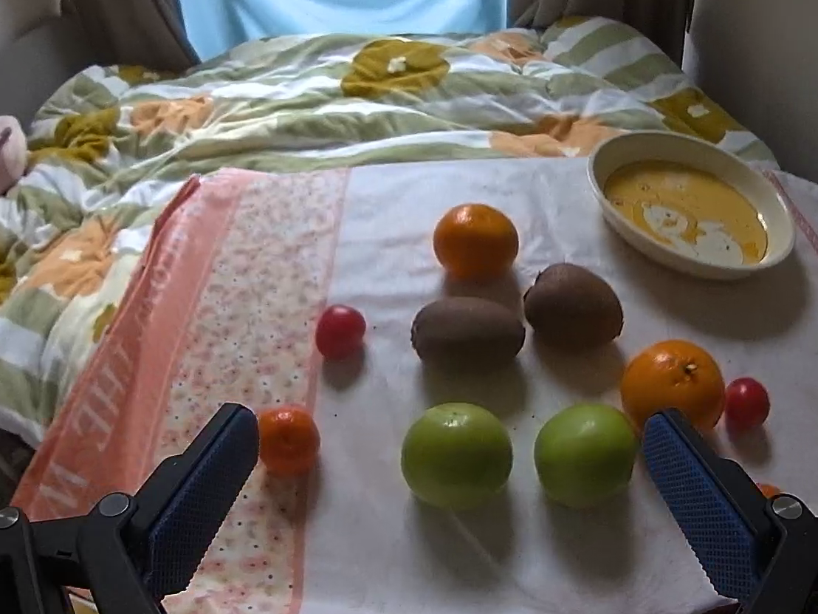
[request] The big green round fruit at (456, 452) is the target. Does the orange at (477, 241) need to go farther from the camera or closer to it to reach it? Answer with one word.
[reply] closer
[request] Is the orange at (477, 241) narrow enough for a 100 millimeters grip? Yes or no?
[reply] Yes.
[request] If someone slid the orange at (477, 241) over to the big green round fruit at (456, 452), would it travel up or down in the frame?
[reply] down
